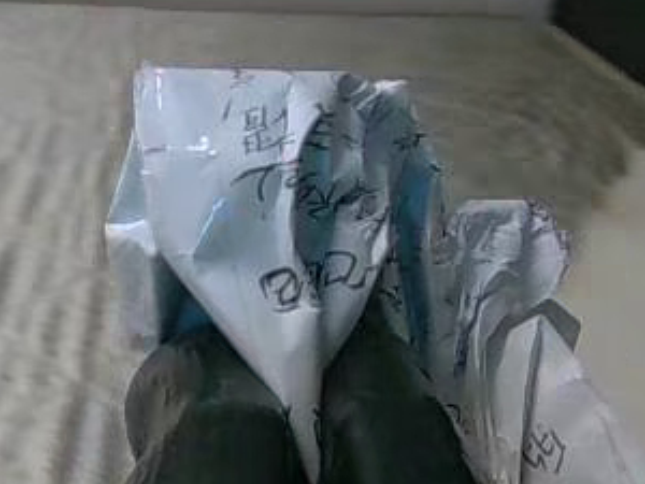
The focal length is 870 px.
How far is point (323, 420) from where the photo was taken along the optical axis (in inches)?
2.87

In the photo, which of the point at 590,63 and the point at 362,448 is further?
the point at 590,63

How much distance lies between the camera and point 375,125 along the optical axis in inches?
3.80

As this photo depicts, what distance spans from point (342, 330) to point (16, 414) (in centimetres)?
45.3

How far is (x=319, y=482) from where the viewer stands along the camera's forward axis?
0.230 ft

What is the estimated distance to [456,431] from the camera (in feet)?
0.229

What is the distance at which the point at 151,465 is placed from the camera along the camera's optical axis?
0.064 metres

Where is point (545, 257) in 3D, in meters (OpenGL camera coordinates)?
(0.029, -0.002, -0.118)

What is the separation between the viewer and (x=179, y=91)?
0.086 meters

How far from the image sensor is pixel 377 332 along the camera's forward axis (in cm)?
8.4

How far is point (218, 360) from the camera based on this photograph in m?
0.079

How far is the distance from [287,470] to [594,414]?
0.064 m

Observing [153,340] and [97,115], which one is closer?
[153,340]

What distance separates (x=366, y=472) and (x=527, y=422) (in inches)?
2.20

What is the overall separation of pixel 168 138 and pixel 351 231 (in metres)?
0.020

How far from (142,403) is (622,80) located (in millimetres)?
1166

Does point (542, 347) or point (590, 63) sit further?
point (590, 63)

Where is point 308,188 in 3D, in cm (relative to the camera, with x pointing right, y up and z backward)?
(-0.1, 0.5, -8.4)

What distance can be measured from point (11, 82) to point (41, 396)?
56.7 centimetres

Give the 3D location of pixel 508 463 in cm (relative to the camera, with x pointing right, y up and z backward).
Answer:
(2.4, -2.8, -11.2)

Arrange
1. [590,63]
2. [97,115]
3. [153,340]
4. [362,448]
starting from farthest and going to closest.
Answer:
1. [590,63]
2. [97,115]
3. [153,340]
4. [362,448]

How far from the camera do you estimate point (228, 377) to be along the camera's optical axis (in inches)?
2.96

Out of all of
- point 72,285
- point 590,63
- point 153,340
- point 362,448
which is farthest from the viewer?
point 590,63
